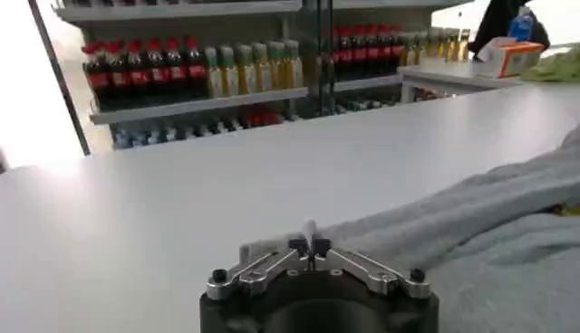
Estimate the camera's range to the spot at (390, 59). Report lengths in inches. Return JSON.

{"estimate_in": 58.6}

Tell me the distance between the camera and the spot at (269, 118). Report lengths in inches. Return JSON.

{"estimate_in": 55.2}

Less than 7 inches from the camera: is that where the spot at (480, 156) is? Return JSON.

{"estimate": false}

Say which is more distant from the camera: the spot at (36, 299) or the spot at (142, 209). Return JSON.

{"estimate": "spot at (142, 209)"}

From this vantage point, how far off is the spot at (98, 168)? Report lengths in inches. Return JSON.

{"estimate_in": 17.2}

Tell me how far into the scene the spot at (50, 159) sits, measured from the camera. Report lengths in inches. Return JSON.

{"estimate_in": 66.5}

How far are the spot at (98, 168) and the spot at (142, 209) from each other? Report lengths in inches. Return JSON.

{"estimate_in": 6.8}

